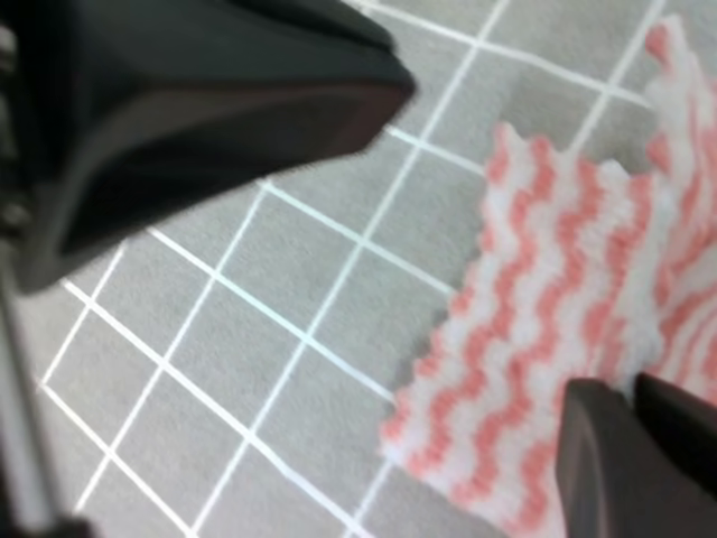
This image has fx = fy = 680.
> Which lies at the greater depth: the surface at (156,445) or the surface at (393,504)?
Checking the surface at (156,445) against the surface at (393,504), the farther from the camera turns out to be the surface at (156,445).
> How far off is the surface at (406,487) from whoever took this picture?
From where the picture was taken, the surface at (406,487) is about 21.1 centimetres away.
> Find the distance between the surface at (317,326) and the camera.
Relative to the camera, the surface at (317,326) sits at a depth of 23.7 centimetres.
> How far away does the surface at (390,353) sit from the point where this was shot?
The range from the camera to the surface at (390,353) is 22.3 centimetres.
> Estimate depth: the surface at (411,188).
The picture puts the surface at (411,188) at a depth of 23.3 centimetres.
> Length of the straight line joining the surface at (317,326) and the surface at (411,188)?
Measured point to point, the surface at (317,326) and the surface at (411,188) are 5.8 centimetres apart.
